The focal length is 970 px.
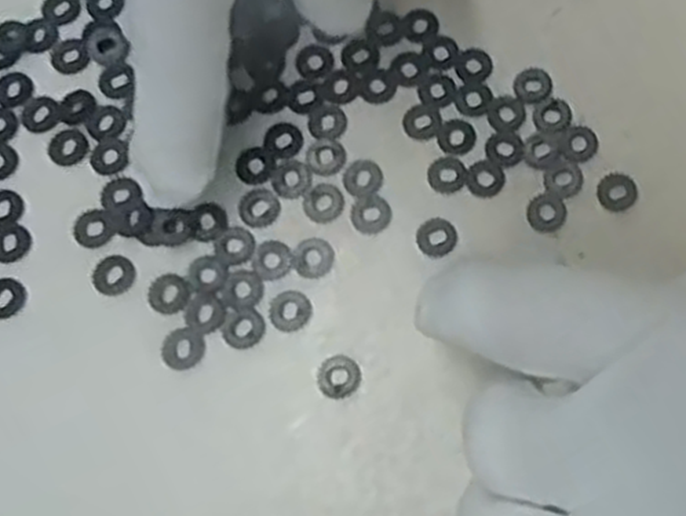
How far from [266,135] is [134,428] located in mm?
83

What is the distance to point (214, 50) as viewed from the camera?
9.43 inches

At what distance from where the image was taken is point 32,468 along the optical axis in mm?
261

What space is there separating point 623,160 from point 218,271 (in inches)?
4.40

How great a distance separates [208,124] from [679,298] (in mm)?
125

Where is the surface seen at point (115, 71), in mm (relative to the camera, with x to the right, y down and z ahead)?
(-63, -53, 286)

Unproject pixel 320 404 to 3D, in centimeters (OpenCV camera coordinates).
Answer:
(-0.5, 3.7, 25.4)

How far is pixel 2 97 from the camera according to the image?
0.290 m

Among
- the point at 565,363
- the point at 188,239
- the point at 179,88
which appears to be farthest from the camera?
the point at 188,239

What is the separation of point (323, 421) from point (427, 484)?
3.1cm

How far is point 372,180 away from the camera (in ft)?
0.873

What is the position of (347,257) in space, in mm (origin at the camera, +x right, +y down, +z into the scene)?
(2, 0, 263)

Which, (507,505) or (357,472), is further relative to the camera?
(357,472)

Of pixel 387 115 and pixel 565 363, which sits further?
pixel 387 115

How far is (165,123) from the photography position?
249 mm

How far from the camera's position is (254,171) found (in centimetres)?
27.3

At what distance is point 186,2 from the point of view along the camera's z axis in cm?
23.3

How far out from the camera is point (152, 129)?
25.0 cm

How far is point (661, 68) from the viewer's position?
259 mm

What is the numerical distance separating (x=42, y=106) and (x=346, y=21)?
0.313 ft

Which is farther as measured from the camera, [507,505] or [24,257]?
[24,257]

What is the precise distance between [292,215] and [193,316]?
0.119ft

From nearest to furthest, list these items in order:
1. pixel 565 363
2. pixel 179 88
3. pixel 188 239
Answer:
pixel 565 363, pixel 179 88, pixel 188 239
